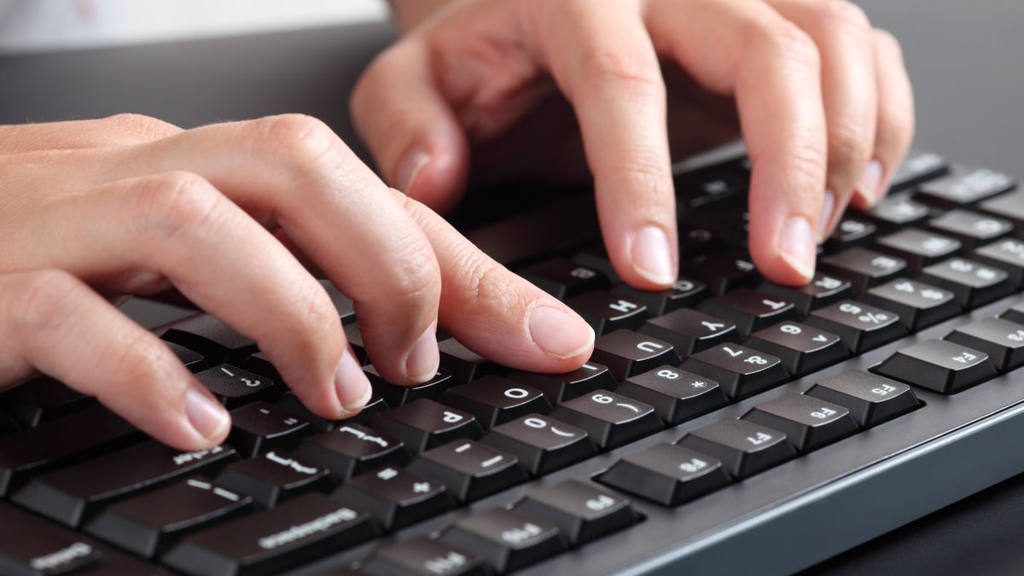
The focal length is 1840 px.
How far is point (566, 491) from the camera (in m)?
0.324
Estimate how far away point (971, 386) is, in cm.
37.1
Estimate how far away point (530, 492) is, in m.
0.324
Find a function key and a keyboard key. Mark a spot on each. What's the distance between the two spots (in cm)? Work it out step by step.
Function key: at (666, 474), depth: about 32.6 cm
Keyboard key: at (114, 479), depth: about 32.3 cm
Difference in the image plane: about 9.7 cm
Depth difference = 32.6 - 32.3 = 0.3 cm
Total distance = sqrt(difference in the image plane^2 + depth difference^2) = sqrt(9.7^2 + 0.3^2) = 9.7 cm
